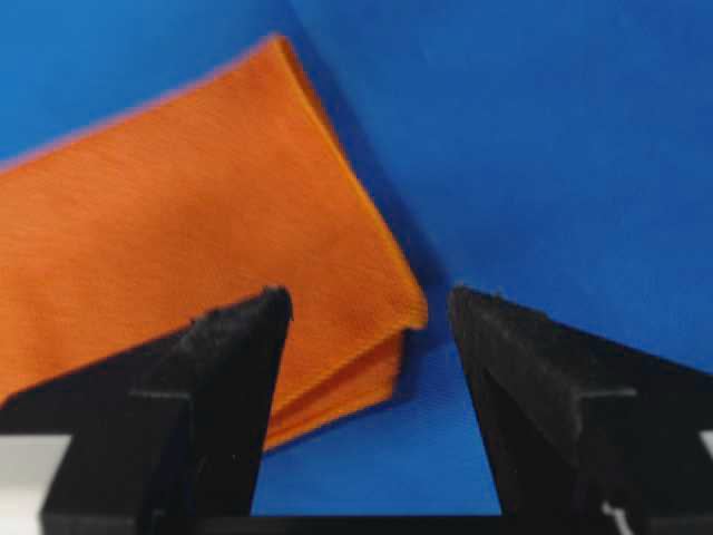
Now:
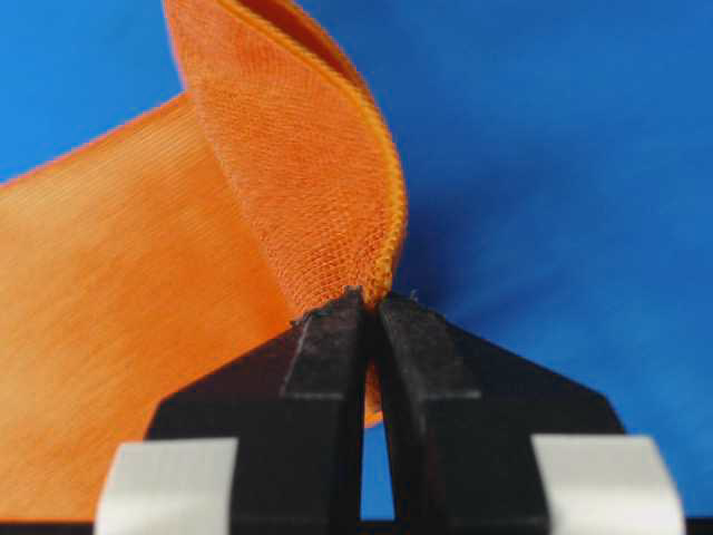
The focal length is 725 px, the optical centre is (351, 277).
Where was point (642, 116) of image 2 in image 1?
[537, 174]
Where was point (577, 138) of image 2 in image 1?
[474, 195]
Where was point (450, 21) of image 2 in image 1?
[354, 83]
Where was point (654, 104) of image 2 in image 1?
[549, 163]
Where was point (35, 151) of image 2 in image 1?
out of view
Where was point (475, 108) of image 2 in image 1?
[375, 165]
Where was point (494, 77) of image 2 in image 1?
[395, 136]
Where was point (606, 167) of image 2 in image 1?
[502, 223]
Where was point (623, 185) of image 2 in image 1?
[518, 240]
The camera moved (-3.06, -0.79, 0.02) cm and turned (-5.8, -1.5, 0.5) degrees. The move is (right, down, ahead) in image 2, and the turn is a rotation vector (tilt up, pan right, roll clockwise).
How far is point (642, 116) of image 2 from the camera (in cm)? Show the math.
In image 1: (537, 174)
Lens distortion: small
Without the rotation = (537, 174) rotated by (5.8, 1.5, -0.5) degrees = (560, 95)
Shift in x = 560 - 642 = -82 px
Pixels from centre = 560 - 351 = 209 px
Depth = (focal length * move right - pixels from centre * move ahead) / shift = (725 * (-3.06) - 209 * 0.02) / (-82) = (-2218.5 - 4.18) / (-82) = -2222.68 / (-82) = 27.1 cm
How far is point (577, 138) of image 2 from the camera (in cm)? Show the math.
In image 1: (474, 195)
Lens distortion: small
Without the rotation = (474, 195) rotated by (5.8, 1.5, -0.5) degrees = (495, 118)
Shift in x = 495 - 577 = -82 px
Pixels from centre = 495 - 351 = 144 px
Depth = (focal length * move right - pixels from centre * move ahead) / shift = (725 * (-3.06) - 144 * 0.02) / (-82) = (-2218.5 - 2.88) / (-82) = -2221.38 / (-82) = 27.1 cm
